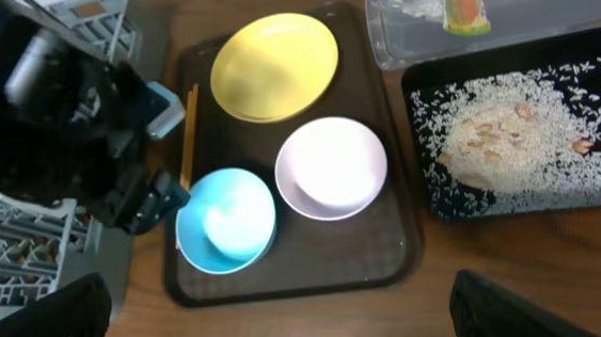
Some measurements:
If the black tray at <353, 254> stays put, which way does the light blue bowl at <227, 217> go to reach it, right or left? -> Right.
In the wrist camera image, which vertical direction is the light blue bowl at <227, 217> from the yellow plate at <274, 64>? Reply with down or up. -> Down.
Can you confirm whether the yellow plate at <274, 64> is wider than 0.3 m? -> No.
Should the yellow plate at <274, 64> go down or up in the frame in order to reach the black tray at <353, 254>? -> Down.
